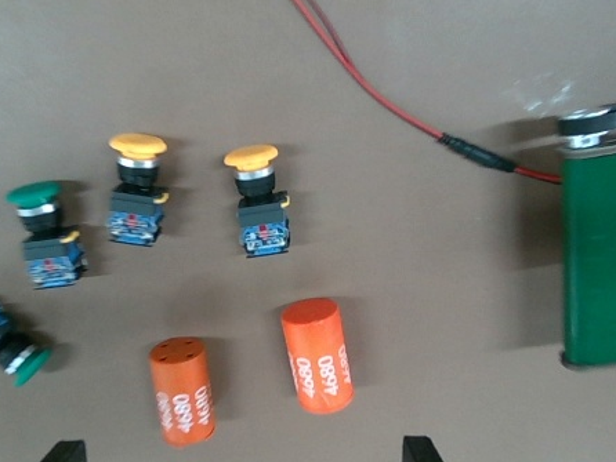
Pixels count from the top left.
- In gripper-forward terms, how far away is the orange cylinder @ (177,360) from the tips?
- 25.4 cm
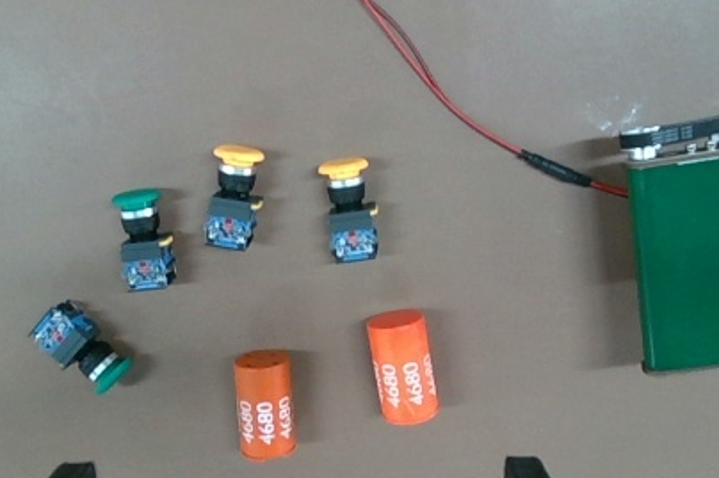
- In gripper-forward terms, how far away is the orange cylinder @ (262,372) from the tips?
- 37.0 cm
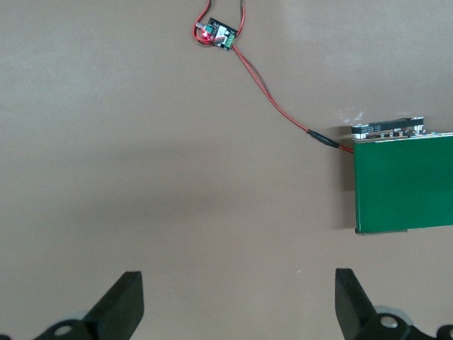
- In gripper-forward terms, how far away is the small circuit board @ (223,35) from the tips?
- 38.0 cm
